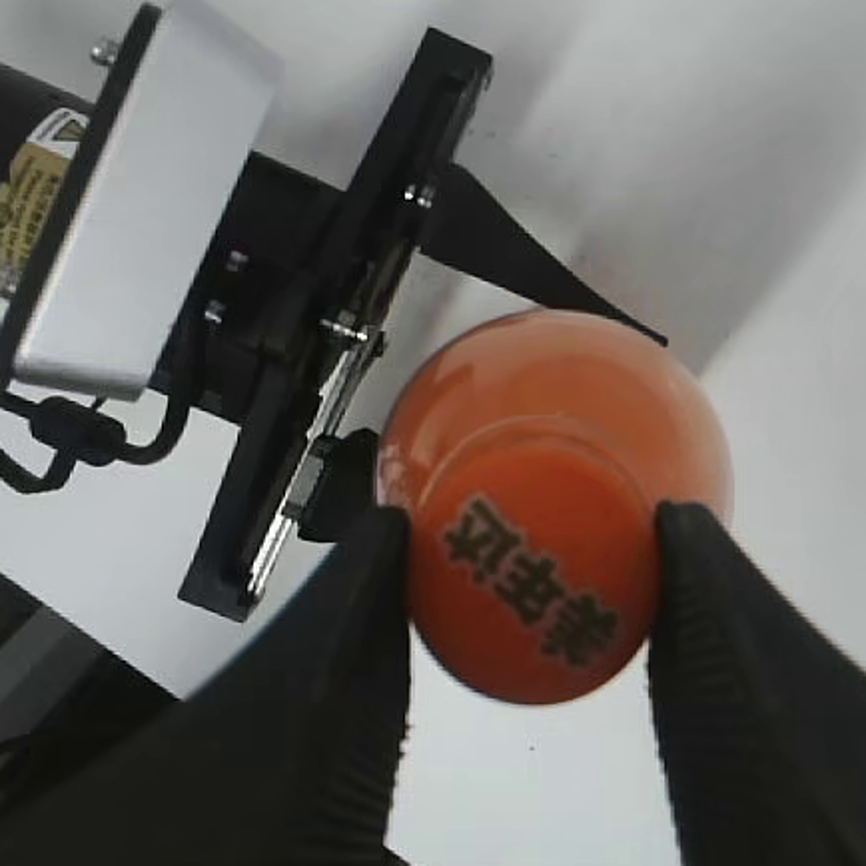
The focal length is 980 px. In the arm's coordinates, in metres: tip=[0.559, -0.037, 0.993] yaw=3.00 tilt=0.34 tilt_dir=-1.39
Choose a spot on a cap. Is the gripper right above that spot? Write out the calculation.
Cap: pixel (535, 567)
Spot straight below the gripper: (536, 584)
Gap right in the image ≈ 0.001 m
Gap up in the image ≈ 0.006 m
Image right, in the arm's axes = (cos(yaw), sin(yaw)) = (cos(3.00), sin(3.00)) = (-0.990, 0.141)
Image up, in the arm's axes = (-sin(yaw), cos(yaw)) = (-0.141, -0.990)
Move = gap right × image right + gap up × image up = 0.001 × (-0.990, 0.141) + 0.006 × (-0.141, -0.990) = (-0.002, -0.006) m
Target = tip + move = (0.559, -0.037) + (-0.002, -0.006) = (0.557, -0.043) m
Length of the move = √((-0.002)² + (-0.006)²) = 0.006 m
Lined up (within 0.02 m)? 0.006 < 0.02, so yes
